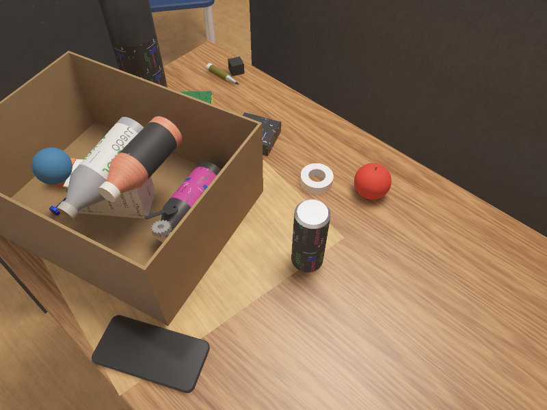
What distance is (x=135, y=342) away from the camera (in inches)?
27.57

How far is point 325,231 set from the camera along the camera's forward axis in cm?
69.8

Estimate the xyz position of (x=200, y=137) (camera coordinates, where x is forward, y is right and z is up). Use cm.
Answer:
(85.2, -13.0, 12.0)

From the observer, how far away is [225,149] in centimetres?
84.0

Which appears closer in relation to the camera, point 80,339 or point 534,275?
point 80,339

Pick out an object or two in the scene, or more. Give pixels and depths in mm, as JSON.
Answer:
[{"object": "ball", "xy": [52, 166], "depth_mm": 705}, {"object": "block", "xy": [236, 66], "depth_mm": 1073}, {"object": "gear", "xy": [161, 228], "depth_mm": 761}, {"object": "phone", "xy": [152, 353], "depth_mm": 690}]

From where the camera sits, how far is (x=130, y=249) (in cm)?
80.4

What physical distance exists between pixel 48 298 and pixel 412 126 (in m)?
0.826

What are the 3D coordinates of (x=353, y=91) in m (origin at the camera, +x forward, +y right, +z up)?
(1.162, 0.194, 0.276)

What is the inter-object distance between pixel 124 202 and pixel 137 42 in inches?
12.33

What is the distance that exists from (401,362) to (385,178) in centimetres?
31.0

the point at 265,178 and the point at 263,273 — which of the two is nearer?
the point at 263,273

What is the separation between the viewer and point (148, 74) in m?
0.957

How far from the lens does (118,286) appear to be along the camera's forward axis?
27.53 inches

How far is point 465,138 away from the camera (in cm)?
101.3

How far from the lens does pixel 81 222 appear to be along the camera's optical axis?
2.745 ft

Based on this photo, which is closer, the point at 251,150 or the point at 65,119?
the point at 251,150

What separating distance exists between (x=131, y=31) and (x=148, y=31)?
0.035 metres
